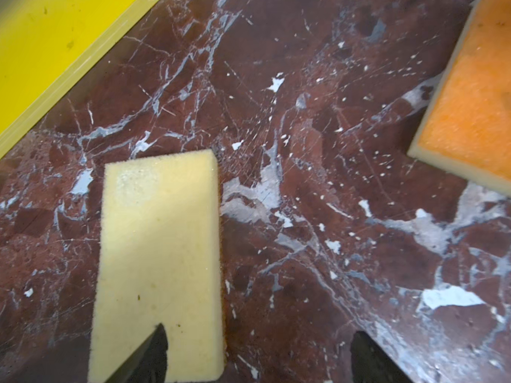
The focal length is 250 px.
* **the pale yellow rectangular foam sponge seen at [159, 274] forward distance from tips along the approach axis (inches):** 2.0
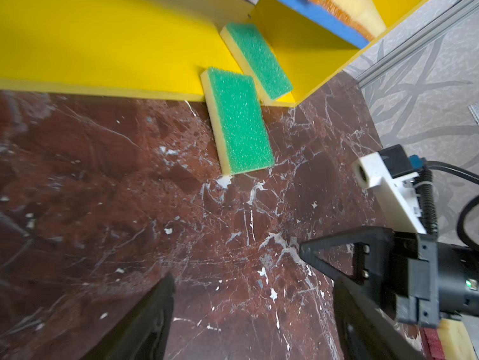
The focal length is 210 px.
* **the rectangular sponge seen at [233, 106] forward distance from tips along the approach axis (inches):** 7.6
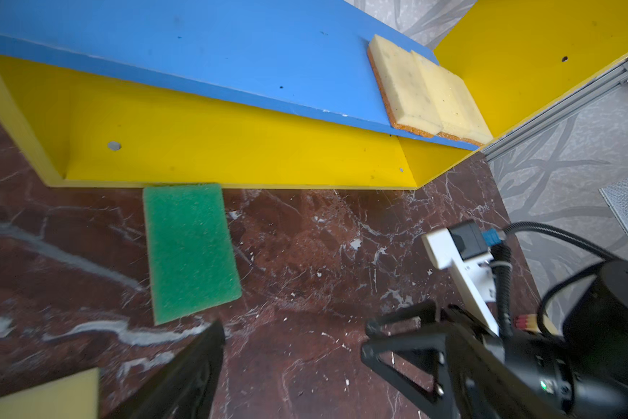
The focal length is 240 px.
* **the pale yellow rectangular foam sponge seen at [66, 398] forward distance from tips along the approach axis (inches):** 1.1
